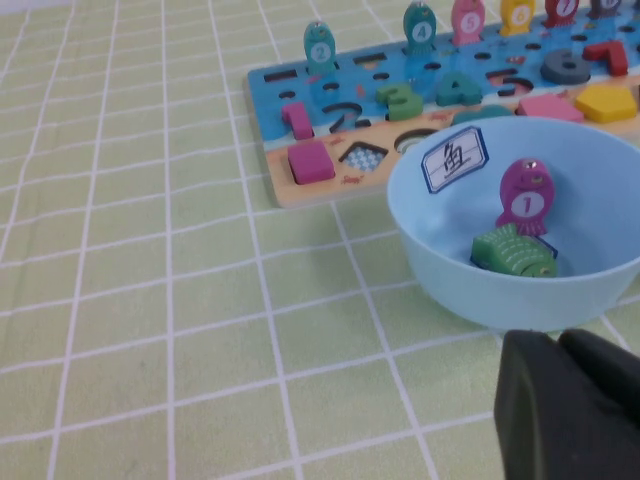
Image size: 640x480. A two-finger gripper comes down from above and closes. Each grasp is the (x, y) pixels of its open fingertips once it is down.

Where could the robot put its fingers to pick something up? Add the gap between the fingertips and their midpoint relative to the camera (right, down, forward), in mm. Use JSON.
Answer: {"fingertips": [[273, 134], [324, 121]], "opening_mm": 36, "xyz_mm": [-15, -80, 410]}

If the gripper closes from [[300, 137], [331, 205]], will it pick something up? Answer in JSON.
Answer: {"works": false, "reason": "blocked"}

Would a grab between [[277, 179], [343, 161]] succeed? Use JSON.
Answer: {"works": true}

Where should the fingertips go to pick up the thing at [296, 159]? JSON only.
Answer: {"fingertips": [[273, 178], [348, 160]]}

